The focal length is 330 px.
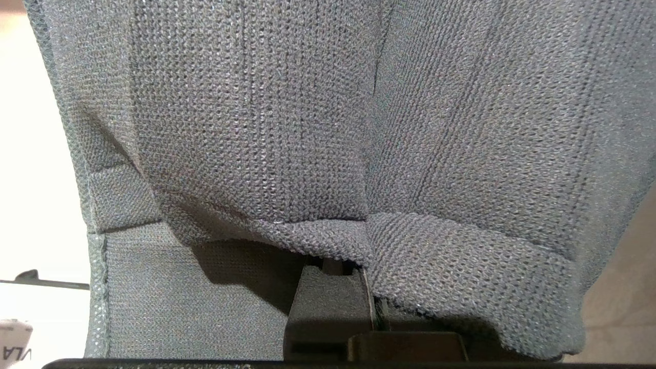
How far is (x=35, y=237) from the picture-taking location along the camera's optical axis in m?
0.626

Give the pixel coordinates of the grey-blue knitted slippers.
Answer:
(307, 128)

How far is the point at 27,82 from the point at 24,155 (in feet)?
0.602

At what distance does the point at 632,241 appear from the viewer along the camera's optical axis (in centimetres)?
72.0

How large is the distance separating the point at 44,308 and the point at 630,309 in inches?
39.24

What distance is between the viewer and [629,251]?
28.07 inches

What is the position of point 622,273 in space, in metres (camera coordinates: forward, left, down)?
(0.696, -0.627, 0.187)

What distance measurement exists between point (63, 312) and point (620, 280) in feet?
3.194

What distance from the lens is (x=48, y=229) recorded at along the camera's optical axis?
0.634 meters

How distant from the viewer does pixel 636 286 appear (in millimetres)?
689

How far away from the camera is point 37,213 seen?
0.642 meters

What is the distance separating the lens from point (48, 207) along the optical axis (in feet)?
2.124

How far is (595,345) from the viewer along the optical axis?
64.5 cm

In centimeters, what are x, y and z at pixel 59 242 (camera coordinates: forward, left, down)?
(62.7, 51.8, 10.8)

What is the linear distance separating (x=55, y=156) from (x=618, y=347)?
1.211 meters
